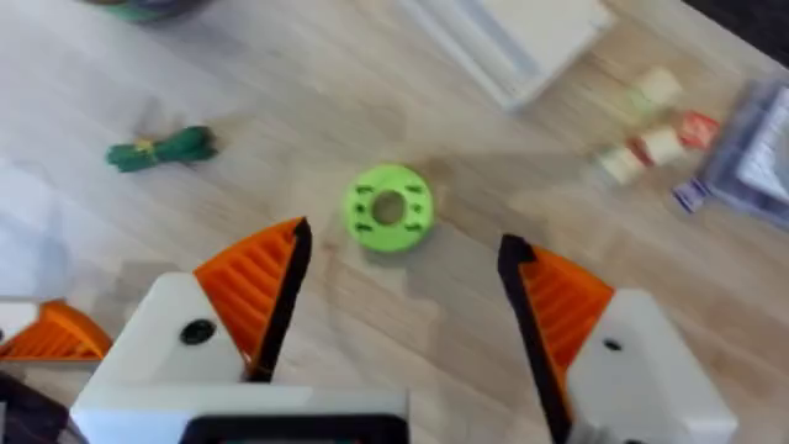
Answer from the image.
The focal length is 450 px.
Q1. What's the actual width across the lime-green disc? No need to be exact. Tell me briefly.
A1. Approximately 9 cm.

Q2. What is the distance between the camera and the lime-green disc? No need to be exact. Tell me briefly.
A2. Roughly 46 cm.

